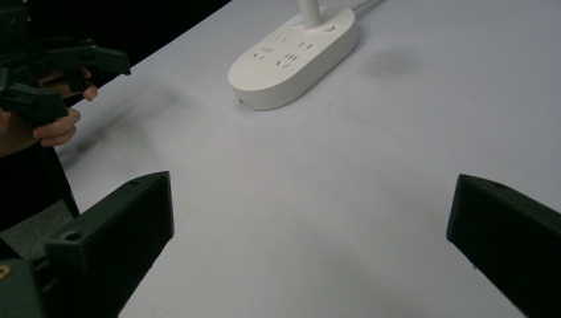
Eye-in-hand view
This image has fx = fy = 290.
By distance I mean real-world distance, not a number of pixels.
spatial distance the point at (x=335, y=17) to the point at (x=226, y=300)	0.32 metres
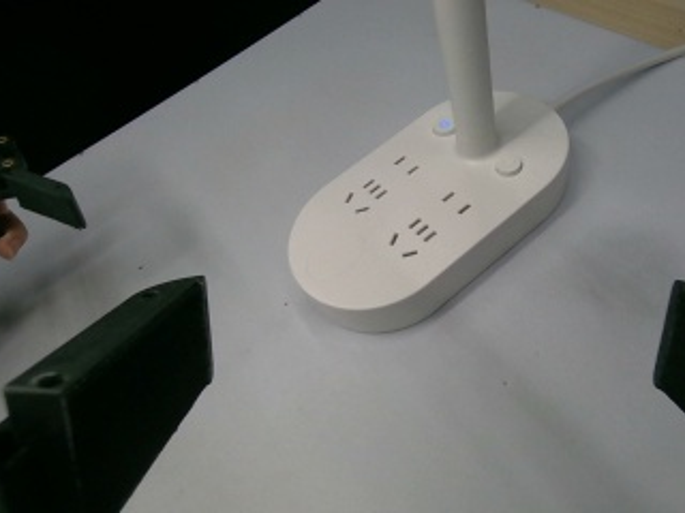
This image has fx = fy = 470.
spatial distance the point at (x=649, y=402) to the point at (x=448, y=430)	0.09 metres
